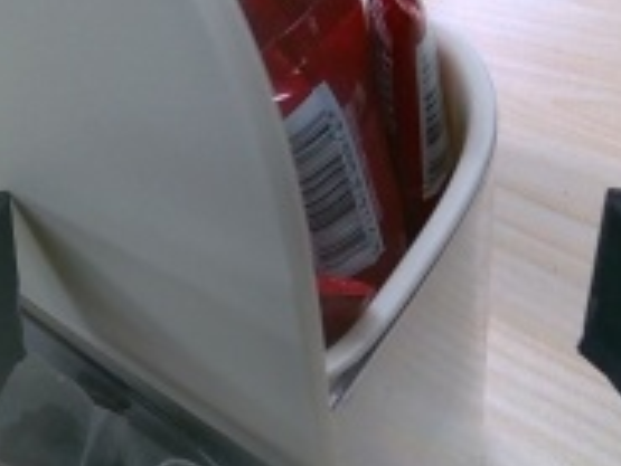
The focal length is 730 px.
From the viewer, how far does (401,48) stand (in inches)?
4.14

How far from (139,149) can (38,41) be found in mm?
16

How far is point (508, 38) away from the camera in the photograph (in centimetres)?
32.9

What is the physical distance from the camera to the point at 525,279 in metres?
0.252

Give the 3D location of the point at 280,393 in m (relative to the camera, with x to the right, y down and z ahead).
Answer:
(-0.004, 0.018, 0.085)

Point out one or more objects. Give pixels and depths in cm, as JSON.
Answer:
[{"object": "organiser", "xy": [35, 48], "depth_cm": 7.5}, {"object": "packets", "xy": [337, 68], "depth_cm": 10.3}]

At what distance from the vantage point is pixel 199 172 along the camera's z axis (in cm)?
7.0

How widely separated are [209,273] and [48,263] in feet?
0.094

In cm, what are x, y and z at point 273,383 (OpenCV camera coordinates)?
(-0.4, 1.7, 8.5)

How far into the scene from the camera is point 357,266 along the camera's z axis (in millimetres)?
118

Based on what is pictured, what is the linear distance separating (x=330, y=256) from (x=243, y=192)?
0.047m

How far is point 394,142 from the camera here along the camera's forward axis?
0.118m

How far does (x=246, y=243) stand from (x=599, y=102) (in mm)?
259

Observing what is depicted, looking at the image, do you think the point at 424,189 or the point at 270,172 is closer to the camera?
the point at 270,172

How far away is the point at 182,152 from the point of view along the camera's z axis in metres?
0.070

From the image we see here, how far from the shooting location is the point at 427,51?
0.351 ft

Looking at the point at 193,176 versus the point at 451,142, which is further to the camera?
the point at 451,142

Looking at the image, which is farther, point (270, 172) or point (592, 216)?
point (592, 216)
